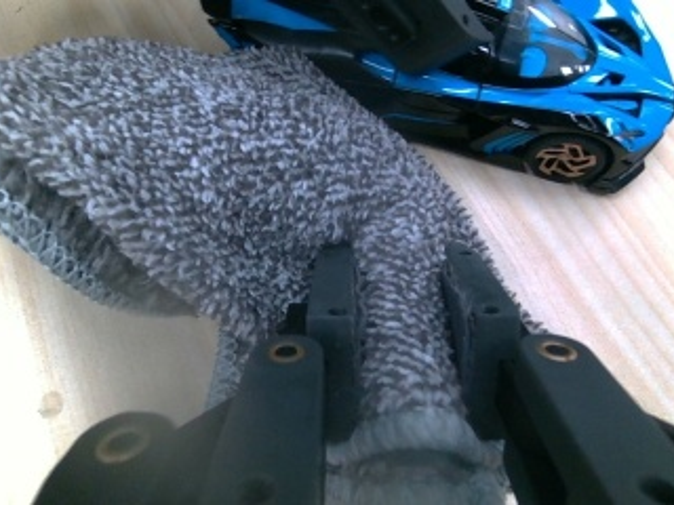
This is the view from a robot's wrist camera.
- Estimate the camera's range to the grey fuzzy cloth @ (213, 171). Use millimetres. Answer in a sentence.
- Looking through the camera, the grey fuzzy cloth @ (213, 171) is about 81 millimetres away.
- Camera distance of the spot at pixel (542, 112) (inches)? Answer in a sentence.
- The z-distance from the camera to the spot at pixel (542, 112) is 5.0 inches.
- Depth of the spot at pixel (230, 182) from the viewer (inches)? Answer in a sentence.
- From the viewpoint of this photo, the spot at pixel (230, 182) is 3.2 inches away.
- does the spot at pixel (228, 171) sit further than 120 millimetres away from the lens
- no
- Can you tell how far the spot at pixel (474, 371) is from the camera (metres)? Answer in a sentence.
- The spot at pixel (474, 371) lies at roughly 0.072 metres from the camera.
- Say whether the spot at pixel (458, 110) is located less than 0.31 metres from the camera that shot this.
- yes
